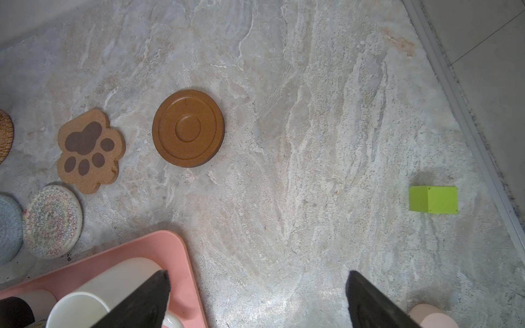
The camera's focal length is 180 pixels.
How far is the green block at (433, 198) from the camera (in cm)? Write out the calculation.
Physical size ~ 2.9 cm
Edges: (433, 213), (434, 186)
Size in pixels = sqrt((434 - 433)**2 + (213 - 186)**2) = 27 px
Depth = focal length * physical size / size in pixels = 180 * 2.9 / 27 = 19.3 cm
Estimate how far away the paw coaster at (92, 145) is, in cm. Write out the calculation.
Physical size ~ 12.1 cm
Edges: (57, 170), (121, 135)
Size in pixels = sqrt((121 - 57)**2 + (170 - 135)**2) = 73 px
Depth = focal length * physical size / size in pixels = 180 * 12.1 / 73 = 29.8 cm
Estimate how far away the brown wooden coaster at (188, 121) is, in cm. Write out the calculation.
Physical size ~ 11.0 cm
Edges: (188, 89), (188, 167)
Size in pixels = 167 - 89 = 78 px
Depth = focal length * physical size / size in pixels = 180 * 11.0 / 78 = 25.4 cm
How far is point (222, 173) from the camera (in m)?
0.274
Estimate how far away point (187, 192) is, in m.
0.277
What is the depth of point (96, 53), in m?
0.318
